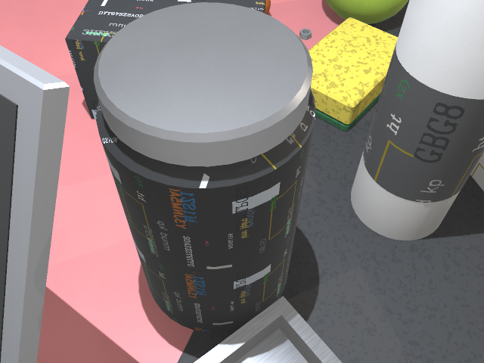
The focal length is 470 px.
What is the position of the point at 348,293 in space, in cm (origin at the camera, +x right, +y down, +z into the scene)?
(6.1, 6.4, 27.1)

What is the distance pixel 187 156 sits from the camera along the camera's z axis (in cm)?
14.6

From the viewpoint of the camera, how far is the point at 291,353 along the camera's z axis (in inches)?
9.71

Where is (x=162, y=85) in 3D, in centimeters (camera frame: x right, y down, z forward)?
(-2.6, -3.1, 15.4)

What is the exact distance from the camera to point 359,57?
0.365 metres

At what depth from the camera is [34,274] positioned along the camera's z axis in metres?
0.148

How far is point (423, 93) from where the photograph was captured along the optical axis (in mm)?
212

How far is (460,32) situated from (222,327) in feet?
0.575

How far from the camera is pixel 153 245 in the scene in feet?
0.636

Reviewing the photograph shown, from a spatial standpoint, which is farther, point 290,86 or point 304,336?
point 304,336

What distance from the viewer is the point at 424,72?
8.11 inches

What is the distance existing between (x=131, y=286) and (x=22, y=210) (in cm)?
14.7

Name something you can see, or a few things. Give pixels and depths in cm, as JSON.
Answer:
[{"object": "jar", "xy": [208, 154], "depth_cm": 14.5}]

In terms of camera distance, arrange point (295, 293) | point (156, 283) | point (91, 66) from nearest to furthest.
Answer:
point (156, 283), point (295, 293), point (91, 66)

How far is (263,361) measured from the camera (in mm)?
244

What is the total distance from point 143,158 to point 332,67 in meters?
0.238

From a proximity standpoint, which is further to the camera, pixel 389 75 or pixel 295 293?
pixel 295 293

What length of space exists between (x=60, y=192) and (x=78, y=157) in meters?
0.031
